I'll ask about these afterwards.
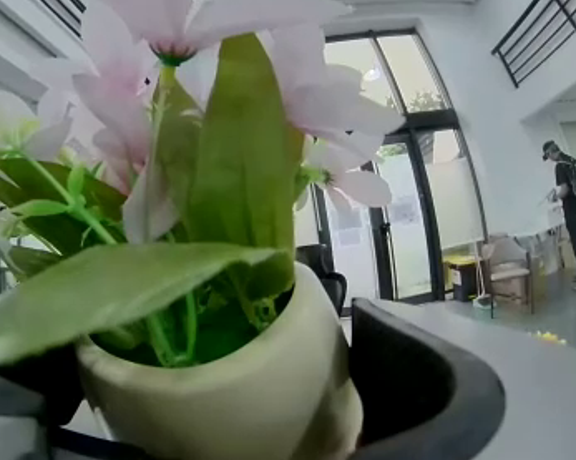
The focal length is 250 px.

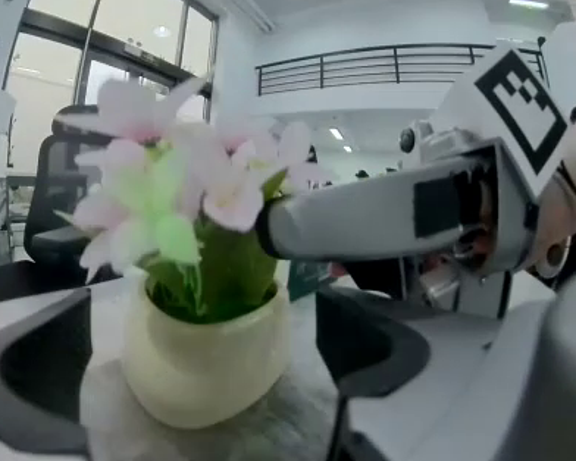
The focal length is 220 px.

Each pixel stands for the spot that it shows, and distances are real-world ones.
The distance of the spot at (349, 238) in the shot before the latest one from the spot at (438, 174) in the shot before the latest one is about one hundred sixty-four centimetres.
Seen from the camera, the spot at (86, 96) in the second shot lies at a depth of one hundred sixty-two centimetres.
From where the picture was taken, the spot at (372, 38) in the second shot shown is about three hundred forty-five centimetres away.
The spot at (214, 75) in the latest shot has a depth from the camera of three hundred thirty-four centimetres.
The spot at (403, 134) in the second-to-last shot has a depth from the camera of three hundred fifty-nine centimetres.
